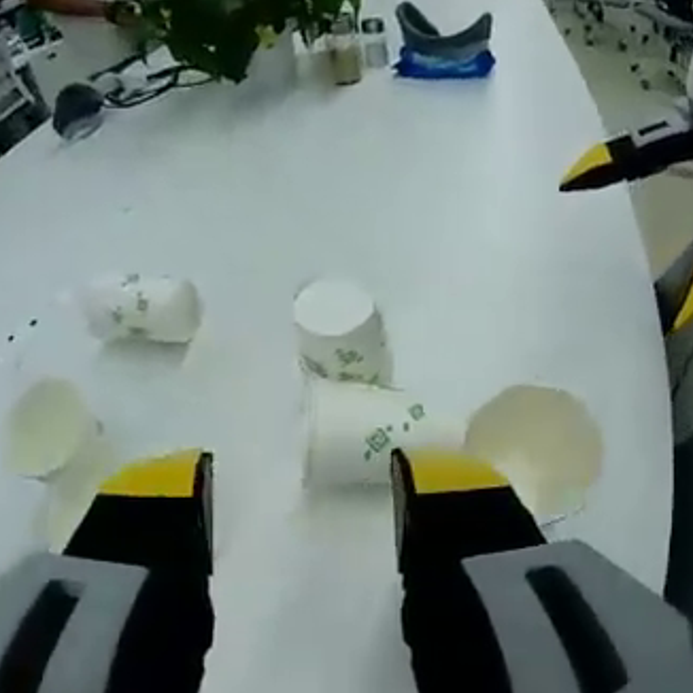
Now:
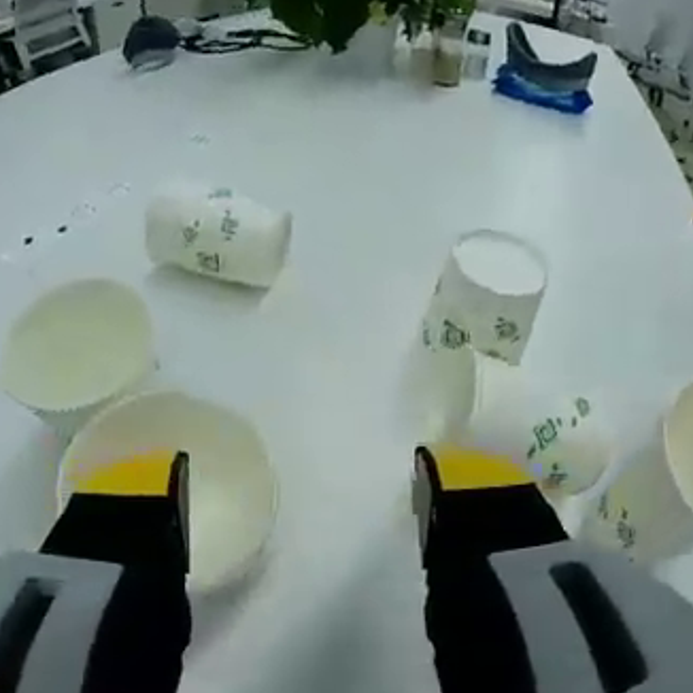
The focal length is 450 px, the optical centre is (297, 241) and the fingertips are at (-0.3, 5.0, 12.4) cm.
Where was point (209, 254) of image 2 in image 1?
[136, 327]
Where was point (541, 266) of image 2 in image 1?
[371, 295]
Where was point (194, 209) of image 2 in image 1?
[115, 296]
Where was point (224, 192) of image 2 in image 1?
[134, 277]
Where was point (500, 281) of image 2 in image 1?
[327, 323]
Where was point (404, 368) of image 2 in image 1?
[300, 390]
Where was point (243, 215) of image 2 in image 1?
[151, 294]
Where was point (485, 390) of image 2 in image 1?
[325, 415]
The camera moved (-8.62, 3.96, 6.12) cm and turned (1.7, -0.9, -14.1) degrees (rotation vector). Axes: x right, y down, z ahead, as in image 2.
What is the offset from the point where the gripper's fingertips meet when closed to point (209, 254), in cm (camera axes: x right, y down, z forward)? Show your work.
In image 1: (136, 327)
Lens distortion: too large to triangulate
Depth: about 29.2 cm
Right of the camera = (x - centre x) * depth / focal length = (209 - 297) * 29.2 / 450 = -5.7 cm
Down from the camera = (y - centre y) * depth / focal length = (254 - 241) * 29.2 / 450 = 0.8 cm
Offset = (right, down, depth) - fingertips = (-5.7, 0.8, 29.2) - (-0.3, 5.0, 12.4) = (-5.4, -4.2, 16.8) cm
Between the fingers? no
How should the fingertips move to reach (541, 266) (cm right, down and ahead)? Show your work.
In image 1: (371, 295)
Lens distortion: too large to triangulate
Depth: about 21.0 cm
Right of the camera: about 12.7 cm
Down from the camera: about 1.3 cm
Offset = (right, down, depth) - fingertips = (12.7, 1.3, 21.0) - (-0.3, 5.0, 12.4) = (13.0, -3.7, 8.6) cm
Between the fingers? no
